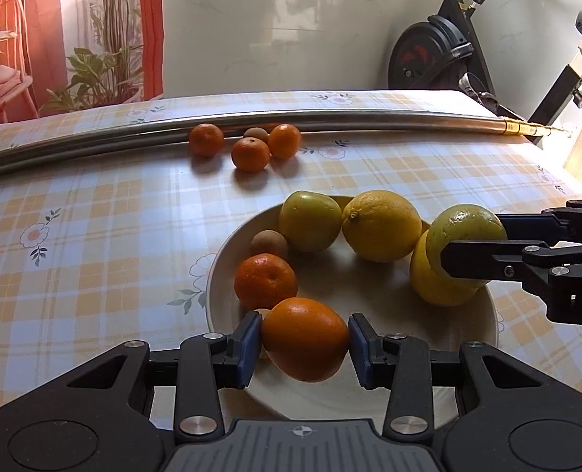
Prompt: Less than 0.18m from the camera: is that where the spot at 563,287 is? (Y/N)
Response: Y

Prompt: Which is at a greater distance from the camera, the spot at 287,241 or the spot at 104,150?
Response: the spot at 104,150

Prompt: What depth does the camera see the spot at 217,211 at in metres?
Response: 0.303m

